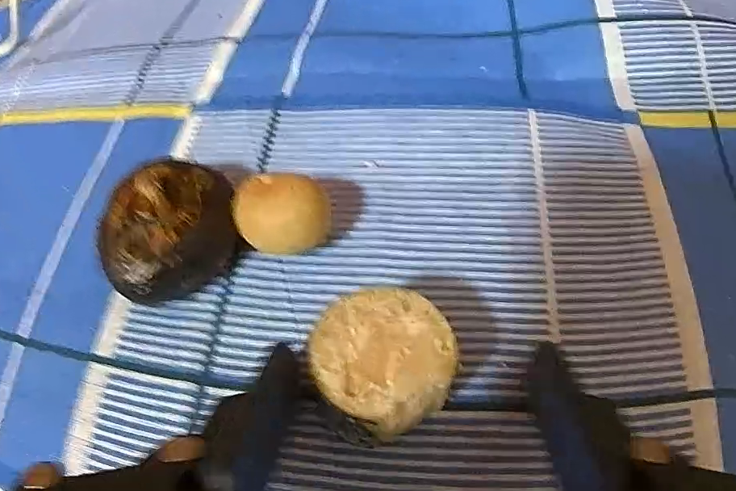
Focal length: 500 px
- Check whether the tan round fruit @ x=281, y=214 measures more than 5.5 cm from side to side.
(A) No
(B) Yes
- A
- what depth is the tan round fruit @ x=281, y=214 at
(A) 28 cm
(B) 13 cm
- B
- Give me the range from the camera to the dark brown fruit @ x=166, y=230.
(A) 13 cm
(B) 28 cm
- A
